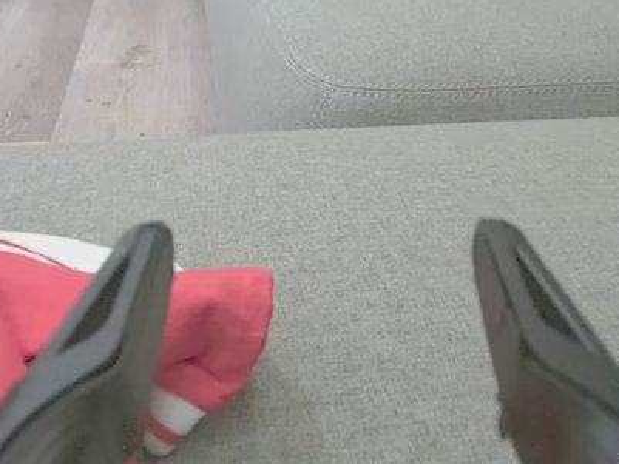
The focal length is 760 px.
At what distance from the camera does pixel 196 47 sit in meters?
1.565

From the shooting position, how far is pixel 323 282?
26.1cm

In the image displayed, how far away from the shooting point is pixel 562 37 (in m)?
0.592

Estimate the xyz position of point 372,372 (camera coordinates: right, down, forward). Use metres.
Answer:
(0.019, 0.041, 0.224)

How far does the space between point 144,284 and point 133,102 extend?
127.4cm

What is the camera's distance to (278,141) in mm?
378

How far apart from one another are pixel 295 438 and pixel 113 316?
0.131 metres

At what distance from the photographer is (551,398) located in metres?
0.079

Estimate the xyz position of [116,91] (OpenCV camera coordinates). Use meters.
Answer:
(-0.346, -0.254, 1.355)

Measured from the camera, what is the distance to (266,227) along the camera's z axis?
294 mm

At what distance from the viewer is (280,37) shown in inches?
25.24

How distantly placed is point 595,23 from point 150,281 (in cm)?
60.7

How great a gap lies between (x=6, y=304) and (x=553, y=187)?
0.231 m

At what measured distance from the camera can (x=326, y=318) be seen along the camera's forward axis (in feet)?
0.804

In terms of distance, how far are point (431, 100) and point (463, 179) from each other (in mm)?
232

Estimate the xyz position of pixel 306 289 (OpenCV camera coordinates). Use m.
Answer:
(-0.001, 0.019, 0.258)

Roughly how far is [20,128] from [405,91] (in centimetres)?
85.4

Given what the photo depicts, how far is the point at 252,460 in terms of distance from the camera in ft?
0.650
